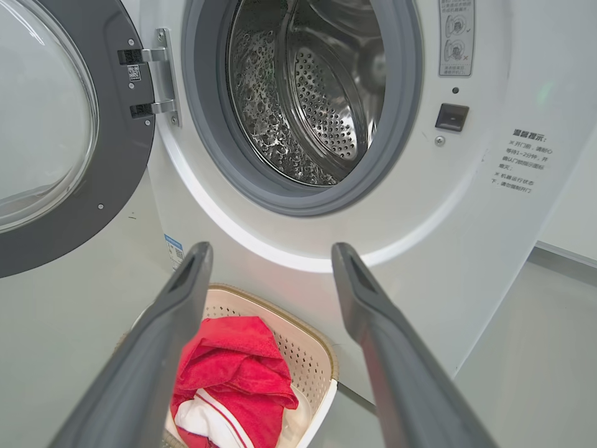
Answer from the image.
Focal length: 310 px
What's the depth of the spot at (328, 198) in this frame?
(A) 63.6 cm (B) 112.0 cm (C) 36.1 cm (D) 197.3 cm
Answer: C
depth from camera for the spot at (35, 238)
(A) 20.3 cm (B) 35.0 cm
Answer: B
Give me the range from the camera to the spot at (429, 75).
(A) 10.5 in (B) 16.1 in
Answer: A
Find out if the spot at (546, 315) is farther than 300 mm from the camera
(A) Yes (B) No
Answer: A
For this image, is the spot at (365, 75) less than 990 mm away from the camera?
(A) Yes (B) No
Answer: A
